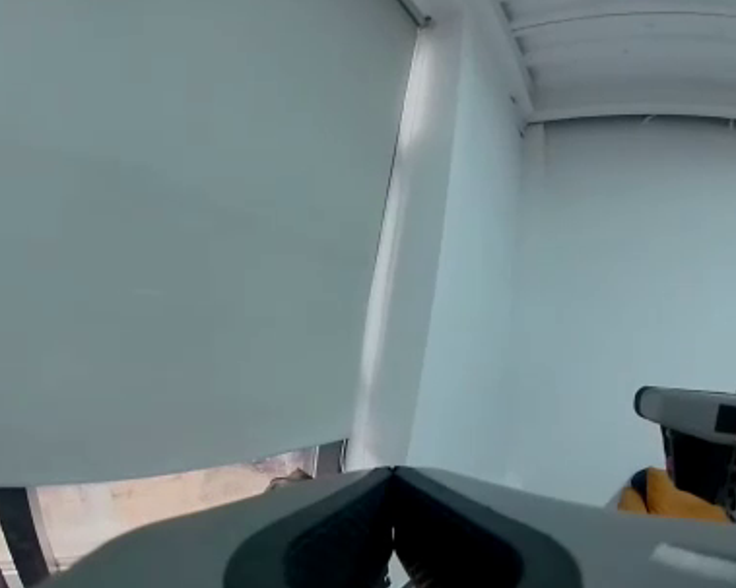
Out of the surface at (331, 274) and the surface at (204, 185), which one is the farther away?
The surface at (331, 274).
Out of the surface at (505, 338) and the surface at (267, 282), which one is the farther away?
The surface at (505, 338).
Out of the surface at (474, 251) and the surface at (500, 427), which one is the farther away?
The surface at (500, 427).
